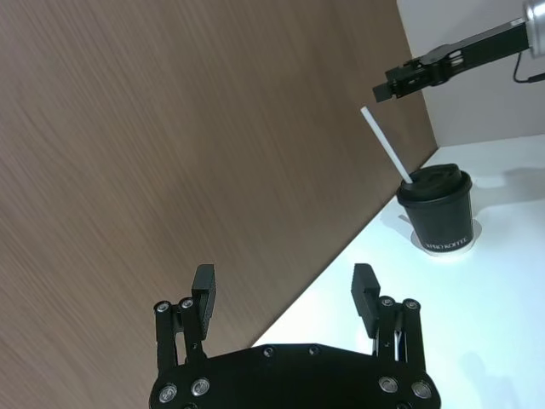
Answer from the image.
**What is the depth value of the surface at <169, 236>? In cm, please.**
37.8 cm

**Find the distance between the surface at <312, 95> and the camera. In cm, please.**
51.8 cm

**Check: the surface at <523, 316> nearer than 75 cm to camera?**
Yes

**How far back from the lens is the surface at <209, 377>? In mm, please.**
117 mm

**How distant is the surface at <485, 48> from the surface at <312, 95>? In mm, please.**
240 mm

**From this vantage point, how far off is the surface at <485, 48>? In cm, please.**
33.3 cm

